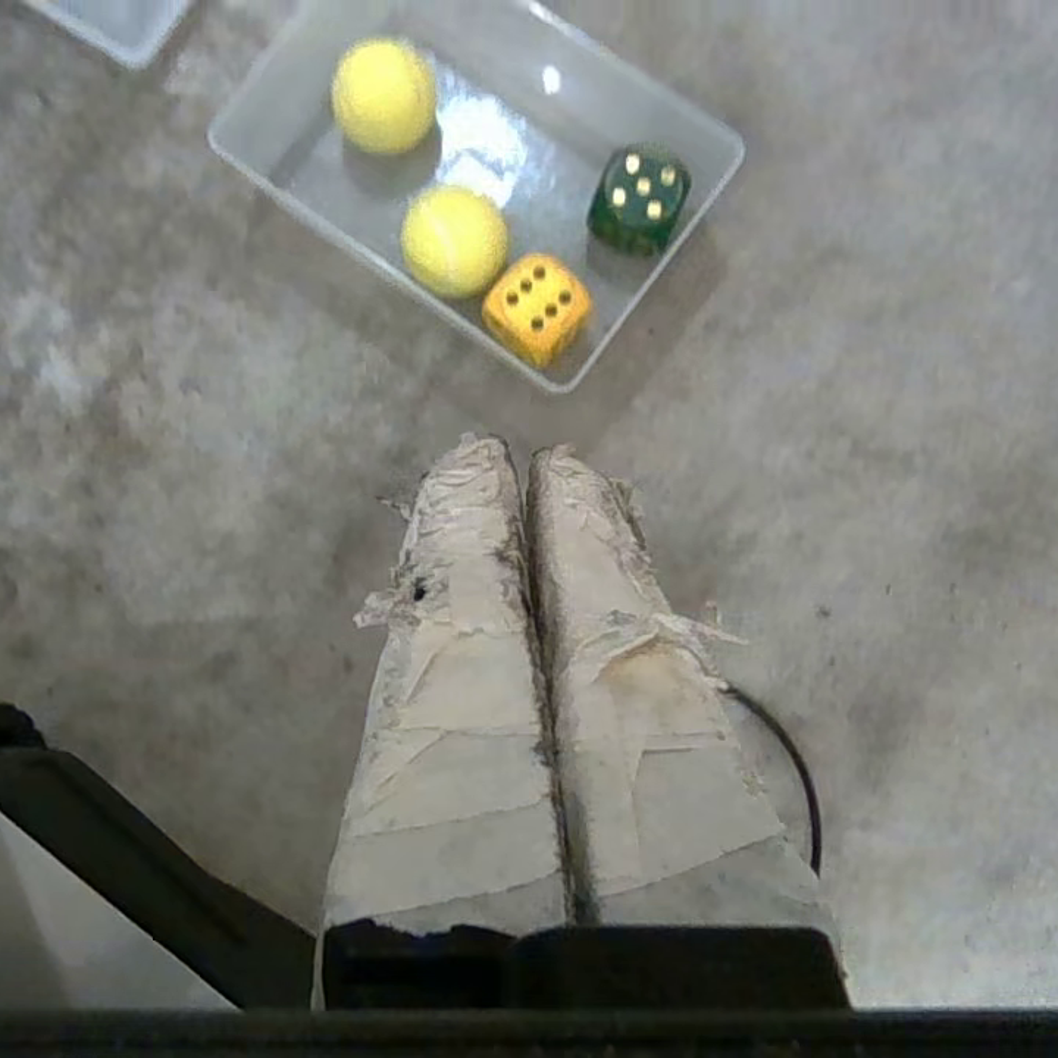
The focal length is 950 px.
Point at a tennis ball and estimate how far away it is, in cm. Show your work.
Pixel: (385, 78)
Edge pixels: (332, 96), (435, 96)
Span in pixels = 435 - 332 = 103 px
Real span ≈ 6.3 cm
Distance = focal length · real span / span in pixels = 950 · 6.3 / 103 = 58.1 cm
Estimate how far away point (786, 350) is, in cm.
59.2
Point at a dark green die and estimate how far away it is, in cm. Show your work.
Pixel: (641, 196)
Edge pixels: (600, 184), (679, 215)
Span in pixels = √((679 - 600)² + (215 - 184)²) = 85 px
Real span ≈ 5.0 cm
Distance = focal length · real span / span in pixels = 950 · 5.0 / 85 = 55.9 cm
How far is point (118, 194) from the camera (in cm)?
63.1
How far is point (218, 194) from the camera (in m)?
0.626
